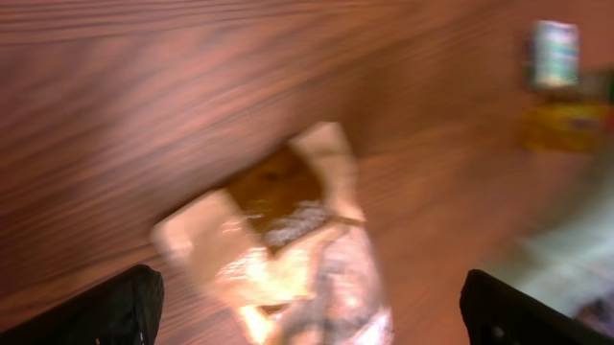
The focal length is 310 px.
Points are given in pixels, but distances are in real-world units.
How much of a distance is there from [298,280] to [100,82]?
0.576ft

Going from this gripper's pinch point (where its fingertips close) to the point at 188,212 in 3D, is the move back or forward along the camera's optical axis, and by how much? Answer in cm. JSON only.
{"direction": "forward", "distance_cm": 8.9}

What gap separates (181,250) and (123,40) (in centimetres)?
12.6

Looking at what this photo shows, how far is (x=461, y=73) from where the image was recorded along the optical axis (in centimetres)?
33.0

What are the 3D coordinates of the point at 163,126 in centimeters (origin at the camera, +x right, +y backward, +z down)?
(-9.0, -19.4, -2.9)

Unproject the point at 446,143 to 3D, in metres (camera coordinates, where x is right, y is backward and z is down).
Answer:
(0.147, -0.330, -0.032)

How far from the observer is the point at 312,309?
0.775 ft

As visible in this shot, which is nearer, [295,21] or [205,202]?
[205,202]

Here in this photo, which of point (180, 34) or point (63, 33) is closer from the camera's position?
point (63, 33)

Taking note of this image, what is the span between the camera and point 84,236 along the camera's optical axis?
180mm

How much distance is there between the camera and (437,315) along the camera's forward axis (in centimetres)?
36.0

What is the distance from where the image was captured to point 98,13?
0.171 metres

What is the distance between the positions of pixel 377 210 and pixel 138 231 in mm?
197

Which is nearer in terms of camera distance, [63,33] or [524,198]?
[63,33]

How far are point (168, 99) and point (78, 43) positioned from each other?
0.052 m

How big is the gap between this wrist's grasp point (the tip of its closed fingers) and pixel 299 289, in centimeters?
13.9

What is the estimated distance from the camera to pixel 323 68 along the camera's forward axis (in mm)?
246

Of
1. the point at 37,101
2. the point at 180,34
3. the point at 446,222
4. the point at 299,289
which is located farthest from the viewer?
the point at 446,222

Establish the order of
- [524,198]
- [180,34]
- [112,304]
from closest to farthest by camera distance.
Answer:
[112,304] < [180,34] < [524,198]

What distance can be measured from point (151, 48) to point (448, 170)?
298 mm

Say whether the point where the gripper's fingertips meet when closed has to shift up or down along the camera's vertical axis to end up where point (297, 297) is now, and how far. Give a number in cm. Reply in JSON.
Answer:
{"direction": "down", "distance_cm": 5.7}

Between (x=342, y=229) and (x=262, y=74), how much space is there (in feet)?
0.417

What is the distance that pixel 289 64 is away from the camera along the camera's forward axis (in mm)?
231

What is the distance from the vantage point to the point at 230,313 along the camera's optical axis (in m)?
0.231

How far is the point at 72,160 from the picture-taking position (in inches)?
6.81

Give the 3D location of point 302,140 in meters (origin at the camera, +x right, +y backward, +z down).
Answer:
(-0.004, -0.240, -0.025)

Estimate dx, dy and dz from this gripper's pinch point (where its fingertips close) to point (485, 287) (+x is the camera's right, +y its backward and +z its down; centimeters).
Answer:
(4.9, 1.2, -0.3)
